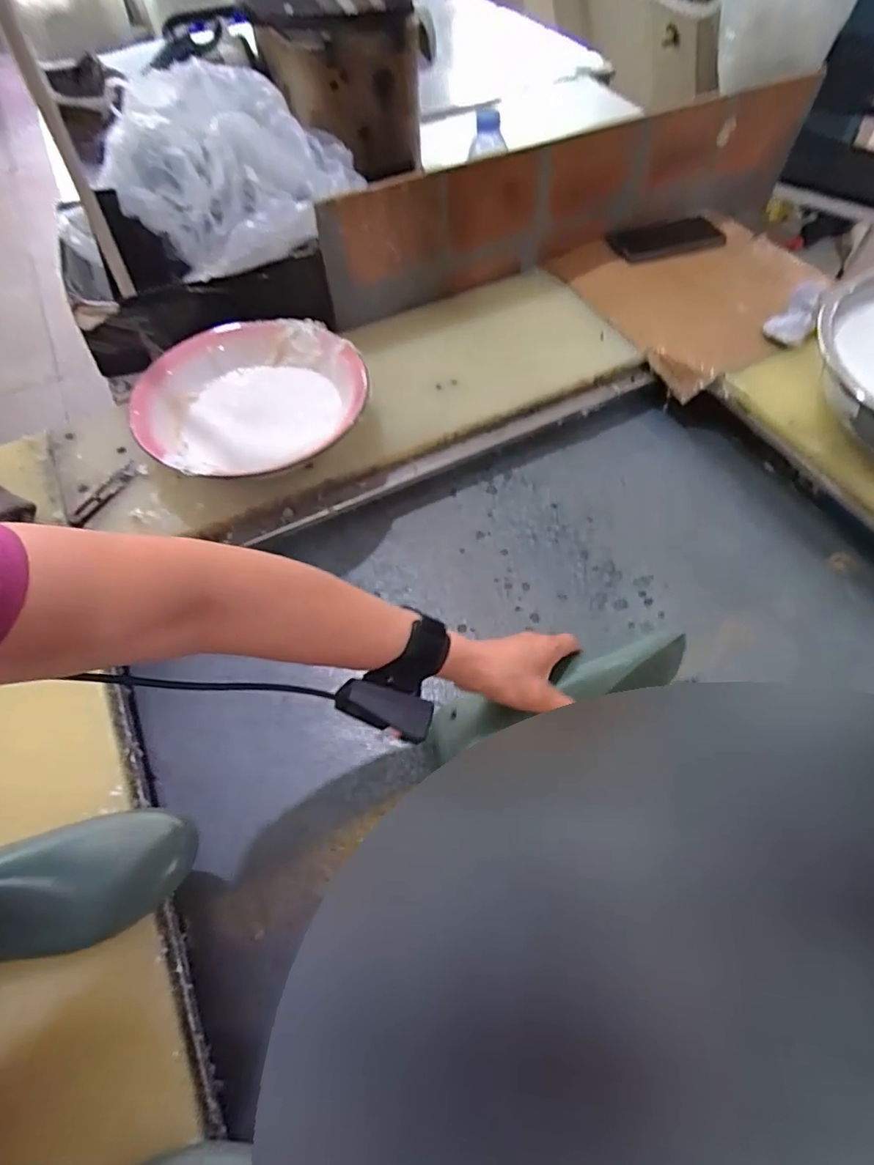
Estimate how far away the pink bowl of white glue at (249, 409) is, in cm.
66.7
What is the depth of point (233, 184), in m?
0.65
